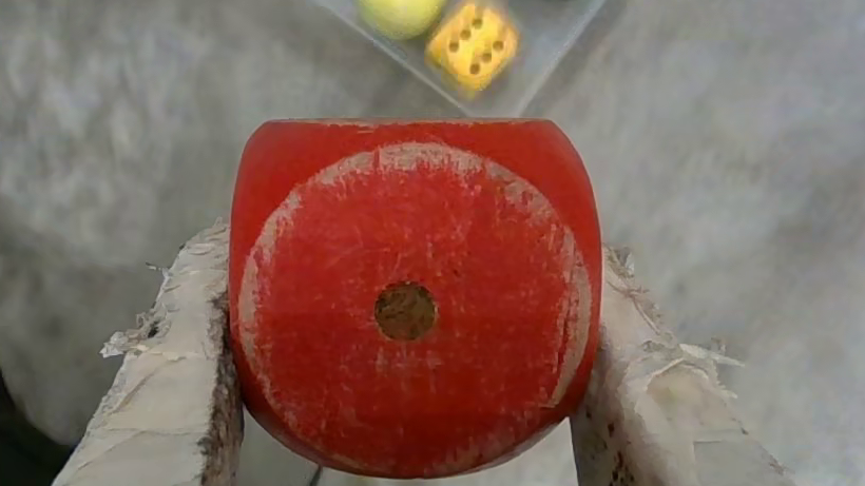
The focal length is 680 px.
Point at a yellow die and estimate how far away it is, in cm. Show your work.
Location: (473, 45)
Edges: (446, 76), (501, 12)
Apparent size = sqrt((501 - 446)^2 + (76 - 12)^2) = 84 px
True size: about 5.7 cm
Depth = focal length * true size / apparent size = 680 * 5.7 / 84 = 46.1 cm
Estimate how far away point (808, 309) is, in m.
0.545
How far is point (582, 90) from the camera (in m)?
0.518
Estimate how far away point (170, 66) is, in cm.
52.3
